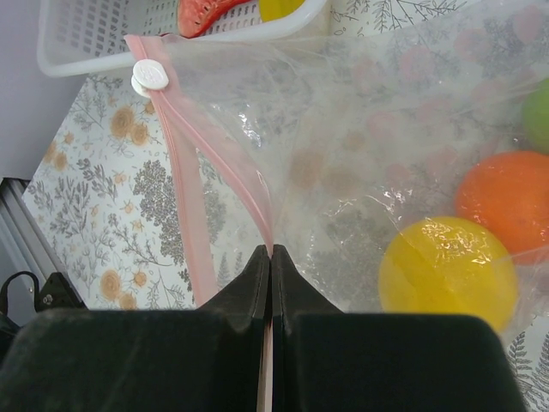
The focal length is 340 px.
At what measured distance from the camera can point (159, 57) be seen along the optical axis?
0.148m

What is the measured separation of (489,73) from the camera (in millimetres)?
270

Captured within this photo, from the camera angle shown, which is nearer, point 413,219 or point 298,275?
point 298,275

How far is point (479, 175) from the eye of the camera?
250mm

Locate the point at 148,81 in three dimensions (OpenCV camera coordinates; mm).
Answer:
(-54, -54, 143)

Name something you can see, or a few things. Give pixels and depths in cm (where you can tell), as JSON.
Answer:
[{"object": "yellow lemon", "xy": [448, 275], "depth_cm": 20.8}, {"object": "green fruit", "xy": [538, 116]}, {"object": "clear zip-top bag", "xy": [377, 112]}]

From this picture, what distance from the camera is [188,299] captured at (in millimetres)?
386

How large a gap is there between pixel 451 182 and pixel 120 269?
397 mm

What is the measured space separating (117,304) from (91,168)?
0.198 metres

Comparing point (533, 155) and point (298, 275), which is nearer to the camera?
point (298, 275)

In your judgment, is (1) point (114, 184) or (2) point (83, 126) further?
(2) point (83, 126)

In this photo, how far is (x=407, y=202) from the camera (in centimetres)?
29.0

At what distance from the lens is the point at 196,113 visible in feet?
0.496

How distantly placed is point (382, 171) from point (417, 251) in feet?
0.323

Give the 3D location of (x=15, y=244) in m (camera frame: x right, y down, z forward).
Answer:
(-0.435, 0.058, 0.559)

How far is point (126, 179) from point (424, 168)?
36.4 cm

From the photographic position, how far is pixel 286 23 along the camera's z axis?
23.6cm

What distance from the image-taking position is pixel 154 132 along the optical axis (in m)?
0.432
